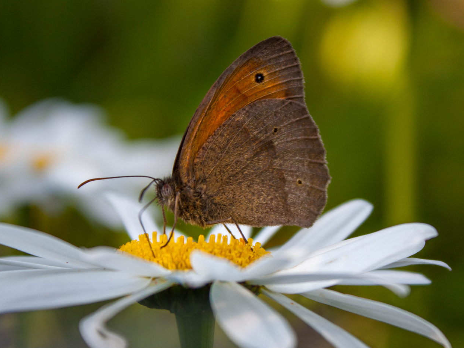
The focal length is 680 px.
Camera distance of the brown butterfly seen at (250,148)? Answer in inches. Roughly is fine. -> 4 in.
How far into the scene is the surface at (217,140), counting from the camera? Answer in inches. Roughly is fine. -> 4 in.
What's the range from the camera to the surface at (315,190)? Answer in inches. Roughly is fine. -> 4 in.
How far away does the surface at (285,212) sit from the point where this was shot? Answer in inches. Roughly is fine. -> 4 in.
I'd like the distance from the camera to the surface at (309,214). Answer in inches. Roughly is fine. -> 3 in.
